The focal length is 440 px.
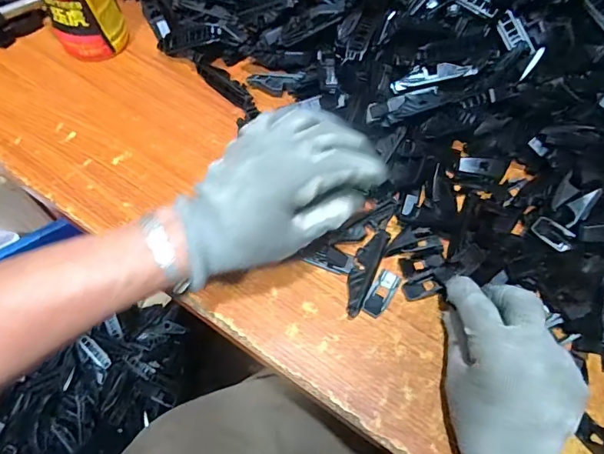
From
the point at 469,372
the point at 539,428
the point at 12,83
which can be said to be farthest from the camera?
the point at 12,83

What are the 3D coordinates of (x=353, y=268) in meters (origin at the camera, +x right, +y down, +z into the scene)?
(0.043, 0.035, 0.373)

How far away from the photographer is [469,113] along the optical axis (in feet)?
1.376

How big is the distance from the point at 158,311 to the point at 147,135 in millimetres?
491

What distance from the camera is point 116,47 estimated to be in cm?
47.9

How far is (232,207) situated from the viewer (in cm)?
28.9

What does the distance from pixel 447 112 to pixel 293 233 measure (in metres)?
0.210

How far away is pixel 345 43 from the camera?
43.3 cm

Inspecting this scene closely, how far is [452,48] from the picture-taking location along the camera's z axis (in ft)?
1.435

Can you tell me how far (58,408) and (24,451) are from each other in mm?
83

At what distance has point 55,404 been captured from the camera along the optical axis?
739mm

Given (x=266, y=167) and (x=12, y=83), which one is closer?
(x=266, y=167)

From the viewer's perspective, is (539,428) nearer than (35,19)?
Yes

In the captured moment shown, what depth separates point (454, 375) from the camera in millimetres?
316

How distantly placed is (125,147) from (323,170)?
0.235m

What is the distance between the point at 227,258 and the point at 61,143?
24.7cm

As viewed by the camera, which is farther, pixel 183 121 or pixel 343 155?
pixel 183 121

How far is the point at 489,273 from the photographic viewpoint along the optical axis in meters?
0.366

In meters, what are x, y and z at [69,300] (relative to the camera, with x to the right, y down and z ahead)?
(-0.140, 0.044, 0.268)

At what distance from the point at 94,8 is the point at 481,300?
0.445 meters

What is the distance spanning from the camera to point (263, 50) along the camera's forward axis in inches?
18.35

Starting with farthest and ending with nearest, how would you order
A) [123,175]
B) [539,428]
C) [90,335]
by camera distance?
1. [90,335]
2. [123,175]
3. [539,428]

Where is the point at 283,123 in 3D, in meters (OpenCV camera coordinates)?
(-0.013, -0.073, 0.315)
